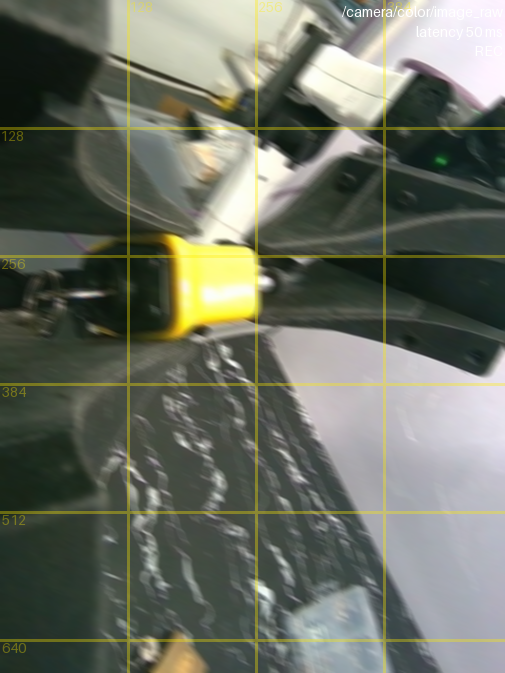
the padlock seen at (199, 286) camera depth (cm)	12.2
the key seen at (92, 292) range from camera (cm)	11.6
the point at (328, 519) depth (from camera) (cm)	75.5
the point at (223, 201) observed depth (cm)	54.0
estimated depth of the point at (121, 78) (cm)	234.4
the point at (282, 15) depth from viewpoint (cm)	259.0
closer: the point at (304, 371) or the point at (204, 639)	point at (204, 639)
